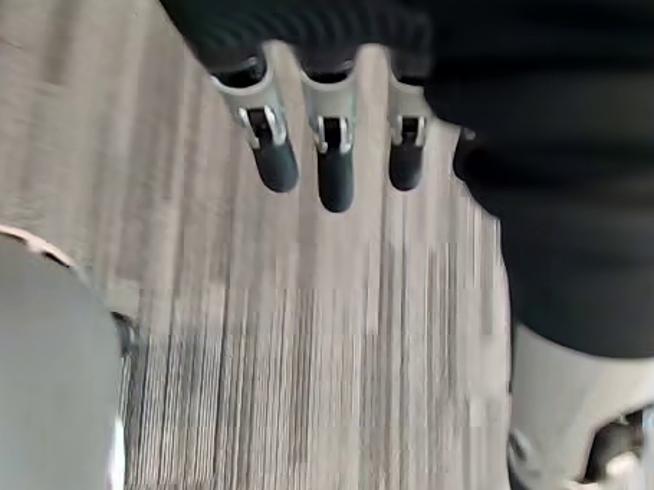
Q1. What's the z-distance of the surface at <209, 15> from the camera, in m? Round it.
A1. around 0.10 metres

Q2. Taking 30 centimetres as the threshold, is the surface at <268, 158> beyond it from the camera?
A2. no

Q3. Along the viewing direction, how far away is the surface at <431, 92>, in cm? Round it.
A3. around 7 centimetres

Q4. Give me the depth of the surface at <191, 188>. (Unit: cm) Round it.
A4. around 64 centimetres

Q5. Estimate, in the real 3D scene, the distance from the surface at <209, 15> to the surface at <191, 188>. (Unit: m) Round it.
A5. around 0.56 metres

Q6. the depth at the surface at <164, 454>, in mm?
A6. around 564 millimetres

